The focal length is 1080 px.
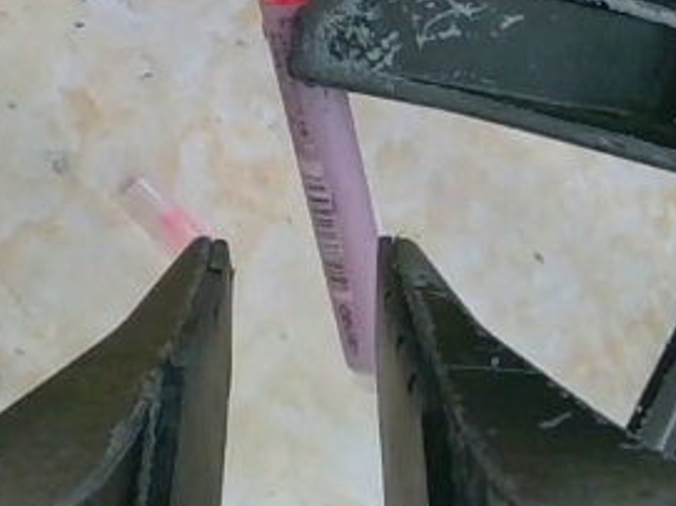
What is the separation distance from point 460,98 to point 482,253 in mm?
346

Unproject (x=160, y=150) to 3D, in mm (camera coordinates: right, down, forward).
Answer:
(-72, -42, 434)

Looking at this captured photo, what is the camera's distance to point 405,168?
507 millimetres

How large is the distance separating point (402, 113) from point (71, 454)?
1.477 feet

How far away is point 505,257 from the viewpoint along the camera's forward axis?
20.72 inches

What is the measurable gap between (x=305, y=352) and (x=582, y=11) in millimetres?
284

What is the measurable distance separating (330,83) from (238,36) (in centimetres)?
31.5

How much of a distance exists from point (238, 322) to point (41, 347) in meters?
0.082

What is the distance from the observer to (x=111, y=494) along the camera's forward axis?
0.226 feet

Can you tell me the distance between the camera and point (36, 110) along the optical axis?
40.7cm

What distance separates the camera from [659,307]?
1.904ft

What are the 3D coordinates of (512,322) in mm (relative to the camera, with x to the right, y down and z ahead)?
(81, 31, 515)

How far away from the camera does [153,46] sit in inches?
17.60

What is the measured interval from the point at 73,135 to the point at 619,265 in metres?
0.300

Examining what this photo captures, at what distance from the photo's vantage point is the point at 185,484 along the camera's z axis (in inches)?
3.92

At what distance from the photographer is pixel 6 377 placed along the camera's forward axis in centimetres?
37.0

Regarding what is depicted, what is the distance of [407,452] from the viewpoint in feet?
0.355

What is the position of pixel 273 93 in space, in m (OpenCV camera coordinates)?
(-0.029, -0.072, 0.477)
